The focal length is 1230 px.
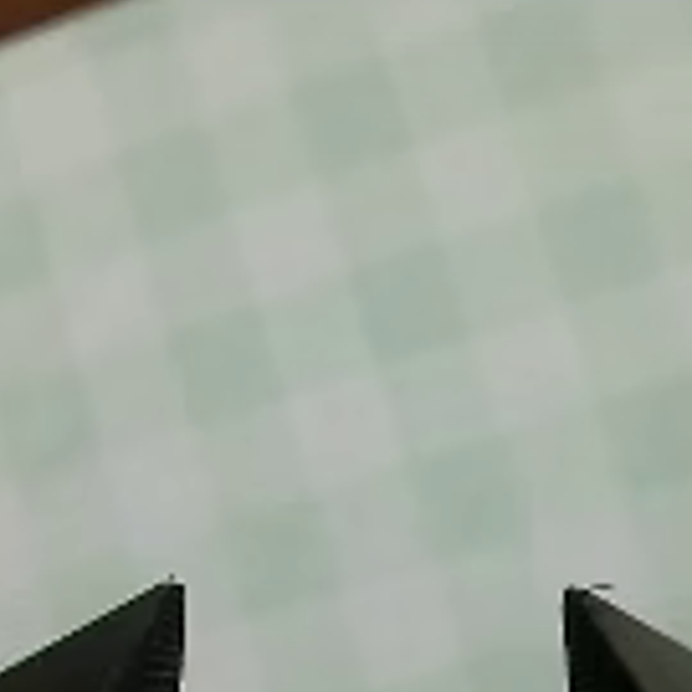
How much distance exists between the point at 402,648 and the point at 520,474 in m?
0.081

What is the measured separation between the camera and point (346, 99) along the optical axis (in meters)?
0.495

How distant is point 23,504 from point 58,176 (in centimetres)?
13.5

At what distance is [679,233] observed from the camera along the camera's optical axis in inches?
18.34

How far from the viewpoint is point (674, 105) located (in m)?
0.470

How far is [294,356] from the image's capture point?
1.604ft

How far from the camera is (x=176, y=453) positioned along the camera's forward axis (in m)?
0.493

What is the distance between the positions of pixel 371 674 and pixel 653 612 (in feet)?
0.361

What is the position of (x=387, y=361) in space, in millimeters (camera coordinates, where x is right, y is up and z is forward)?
(16, -6, 482)

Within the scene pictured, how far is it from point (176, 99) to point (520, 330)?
168mm

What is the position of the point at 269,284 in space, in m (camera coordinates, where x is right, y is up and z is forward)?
(-0.030, 0.024, 0.493)

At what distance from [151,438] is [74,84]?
5.92 inches

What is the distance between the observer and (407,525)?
18.62 inches

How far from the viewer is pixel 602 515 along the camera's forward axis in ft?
1.510

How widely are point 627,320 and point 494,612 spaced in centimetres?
12.2

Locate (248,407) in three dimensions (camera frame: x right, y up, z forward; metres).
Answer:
(-0.039, -0.024, 0.490)

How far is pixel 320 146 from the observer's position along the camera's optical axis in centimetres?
49.5

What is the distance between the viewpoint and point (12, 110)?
0.523 metres
